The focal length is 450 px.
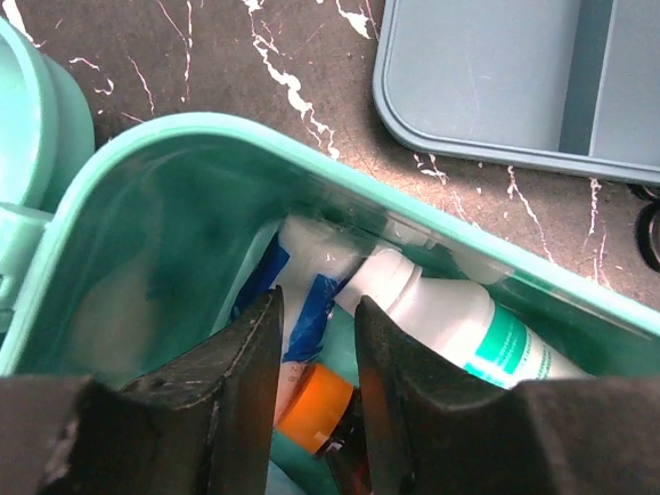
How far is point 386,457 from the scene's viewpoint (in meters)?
0.082

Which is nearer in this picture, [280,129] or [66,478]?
[66,478]

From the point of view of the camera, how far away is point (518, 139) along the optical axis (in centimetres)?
17.8

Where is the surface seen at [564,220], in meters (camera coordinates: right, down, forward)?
(0.097, -0.011, 0.185)

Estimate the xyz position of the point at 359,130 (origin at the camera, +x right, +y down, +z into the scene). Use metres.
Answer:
(0.012, -0.049, 0.186)

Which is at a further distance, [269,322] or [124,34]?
[124,34]

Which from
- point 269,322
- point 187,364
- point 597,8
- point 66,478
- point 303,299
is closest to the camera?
point 66,478

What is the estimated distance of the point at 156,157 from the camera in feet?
0.234

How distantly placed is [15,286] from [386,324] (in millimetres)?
80

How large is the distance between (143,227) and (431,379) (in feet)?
0.205

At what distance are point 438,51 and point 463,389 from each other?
0.150 metres

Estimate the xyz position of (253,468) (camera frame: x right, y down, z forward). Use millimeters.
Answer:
(-17, 50, 101)

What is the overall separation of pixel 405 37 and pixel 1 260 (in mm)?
167

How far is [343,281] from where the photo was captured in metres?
0.150

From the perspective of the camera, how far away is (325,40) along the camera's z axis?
186 mm

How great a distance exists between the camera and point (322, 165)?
0.062m

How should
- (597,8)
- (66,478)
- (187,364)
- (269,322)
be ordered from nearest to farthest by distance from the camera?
(66,478), (187,364), (269,322), (597,8)

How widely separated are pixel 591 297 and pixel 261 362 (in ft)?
0.247

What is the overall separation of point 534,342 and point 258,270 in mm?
95

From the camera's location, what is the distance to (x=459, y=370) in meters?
0.087

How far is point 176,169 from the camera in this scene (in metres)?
0.081

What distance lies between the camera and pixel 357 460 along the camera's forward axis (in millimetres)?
149

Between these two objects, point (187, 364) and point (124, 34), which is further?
point (124, 34)
